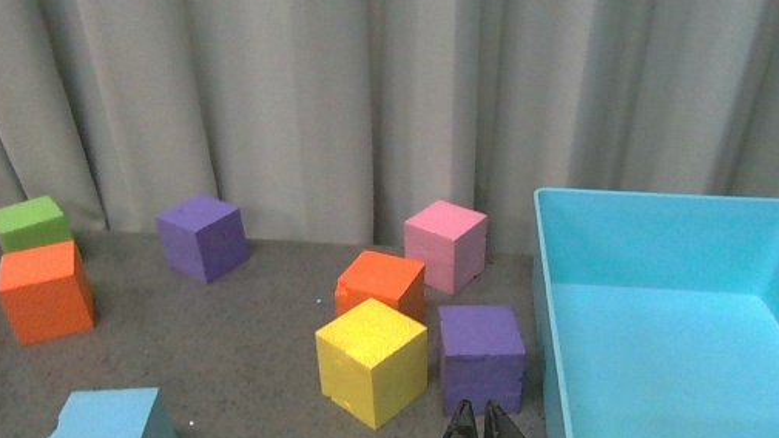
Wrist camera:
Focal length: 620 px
Exceeds 70 millimeters in width: the yellow cube?
yep
What is the distance between the camera and the teal bin at x=724, y=344?
about 532 millimeters
